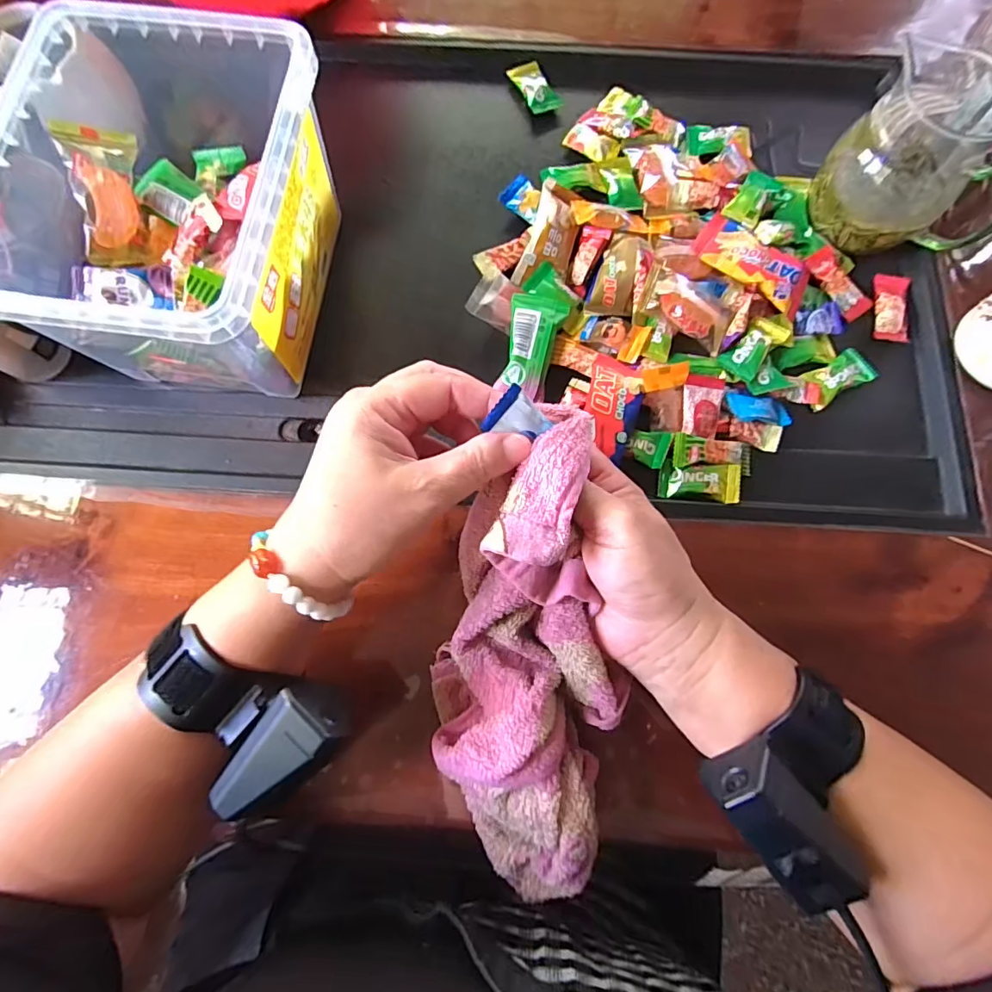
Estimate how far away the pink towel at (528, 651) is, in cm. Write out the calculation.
Edge pixels: (544, 403), (544, 902)
True size: about 25.7 cm
Size in pixels = 902 - 403 = 499 px
Focal length: about 510 px
Depth = focal length * true size / size in pixels = 510 * 25.7 / 499 = 26.3 cm
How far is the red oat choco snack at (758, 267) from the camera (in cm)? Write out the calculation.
Edge pixels: (701, 230), (802, 295)
True size: about 8.6 cm
Size in pixels = sqrt((802 - 701)^2 + (295 - 230)^2) = 120 px
Depth = focal length * true size / size in pixels = 510 * 8.6 / 120 = 36.5 cm
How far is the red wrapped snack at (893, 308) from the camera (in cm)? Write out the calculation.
Edge pixels: (891, 275), (889, 342)
True size: about 4.9 cm
Size in pixels = sqrt((891 - 889)^2 + (342 - 275)^2) = 67 px
Depth = focal length * true size / size in pixels = 510 * 4.9 / 67 = 37.3 cm
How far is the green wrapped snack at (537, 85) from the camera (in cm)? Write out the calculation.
Edge pixels: (519, 65), (550, 113)
True size: about 4.8 cm
Size in pixels = sqrt((550 - 519)^2 + (113 - 65)^2) = 57 px
Depth = focal length * true size / size in pixels = 510 * 4.8 / 57 = 42.9 cm
